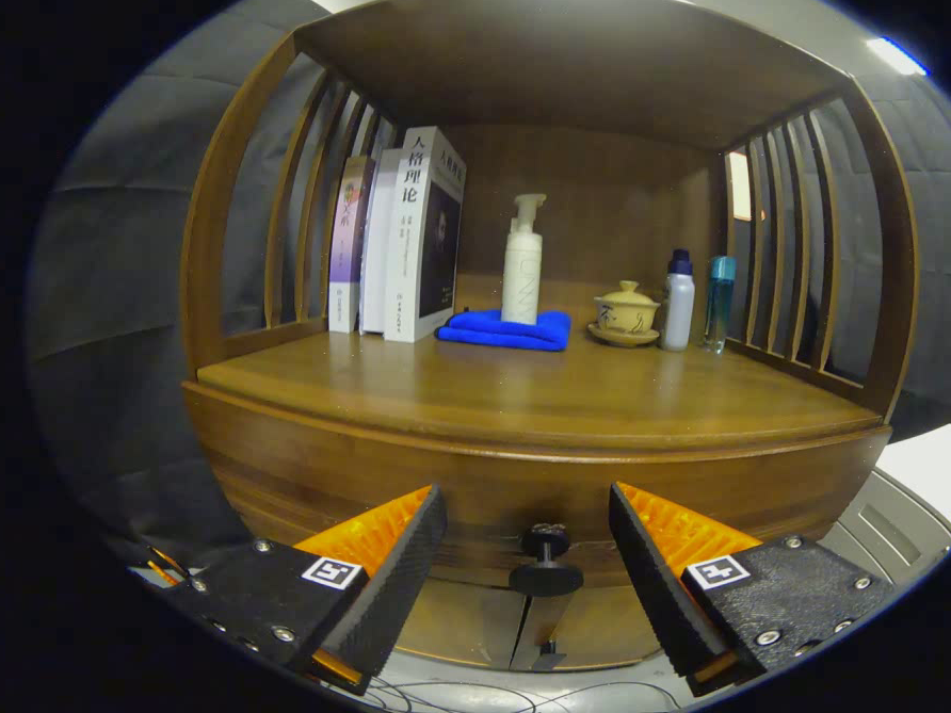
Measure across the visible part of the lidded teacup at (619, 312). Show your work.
Real span ≈ 7.2 cm
Endpoints: (596, 312), (656, 314)
Apparent span = sqrt((656 - 596)^2 + (314 - 312)^2) = 60 px
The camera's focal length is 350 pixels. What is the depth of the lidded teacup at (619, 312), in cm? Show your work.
Depth = focal length * real span / apparent span = 350 * 7.2 / 60 = 42.0 cm
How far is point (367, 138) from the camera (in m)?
0.345
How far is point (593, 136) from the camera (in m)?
0.447
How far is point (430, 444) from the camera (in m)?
0.162
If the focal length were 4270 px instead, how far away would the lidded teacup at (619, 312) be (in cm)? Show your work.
Depth = focal length * real span / apparent span = 4270 * 7.2 / 60 = 512.4 cm
